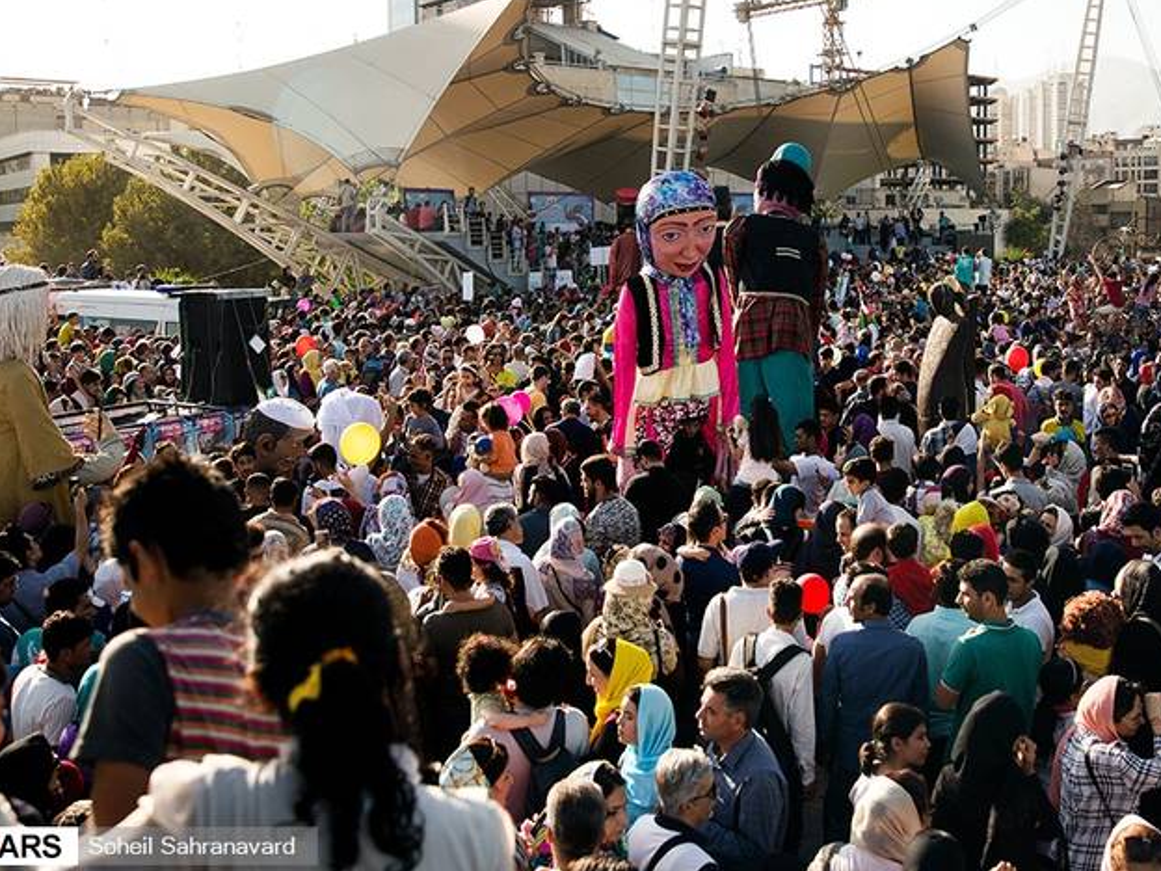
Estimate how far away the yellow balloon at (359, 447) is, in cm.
821.1
